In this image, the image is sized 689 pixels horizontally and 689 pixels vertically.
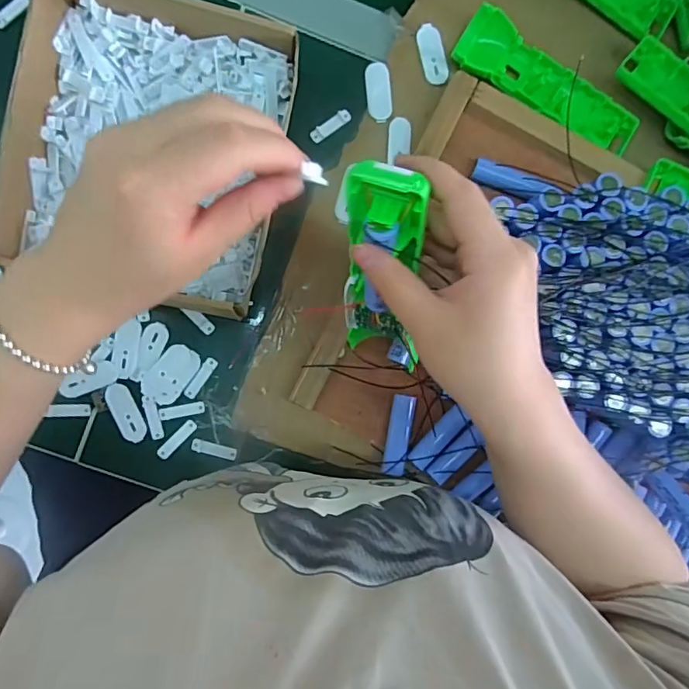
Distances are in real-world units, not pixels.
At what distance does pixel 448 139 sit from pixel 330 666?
0.378 m

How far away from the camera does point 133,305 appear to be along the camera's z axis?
0.250 m

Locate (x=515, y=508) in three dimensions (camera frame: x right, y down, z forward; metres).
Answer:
(0.112, 0.108, 0.346)

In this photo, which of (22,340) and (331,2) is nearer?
(22,340)

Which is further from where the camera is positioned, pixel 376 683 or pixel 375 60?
pixel 375 60

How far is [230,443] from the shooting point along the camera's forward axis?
1.413ft

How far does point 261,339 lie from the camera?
43.3cm

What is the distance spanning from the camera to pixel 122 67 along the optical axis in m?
0.394

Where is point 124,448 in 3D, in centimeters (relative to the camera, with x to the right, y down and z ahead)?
(-18.0, 8.5, 42.0)

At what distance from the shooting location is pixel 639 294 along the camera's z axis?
1.256 ft

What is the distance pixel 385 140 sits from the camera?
43.6 centimetres

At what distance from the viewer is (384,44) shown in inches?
17.61

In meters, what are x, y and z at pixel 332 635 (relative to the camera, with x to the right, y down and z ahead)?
(-0.005, 0.121, 0.216)

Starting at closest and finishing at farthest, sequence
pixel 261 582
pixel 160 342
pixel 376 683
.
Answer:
pixel 376 683 < pixel 261 582 < pixel 160 342

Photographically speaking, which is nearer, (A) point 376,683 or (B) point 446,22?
(A) point 376,683

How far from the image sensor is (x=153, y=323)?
0.424 metres

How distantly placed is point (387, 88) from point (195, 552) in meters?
0.380

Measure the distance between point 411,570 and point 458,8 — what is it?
0.447 metres

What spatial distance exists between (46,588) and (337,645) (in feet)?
0.505

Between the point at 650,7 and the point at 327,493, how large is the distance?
18.88 inches

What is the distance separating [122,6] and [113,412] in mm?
305

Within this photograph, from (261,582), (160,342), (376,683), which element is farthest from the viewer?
(160,342)

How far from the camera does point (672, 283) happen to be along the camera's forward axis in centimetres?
38.8
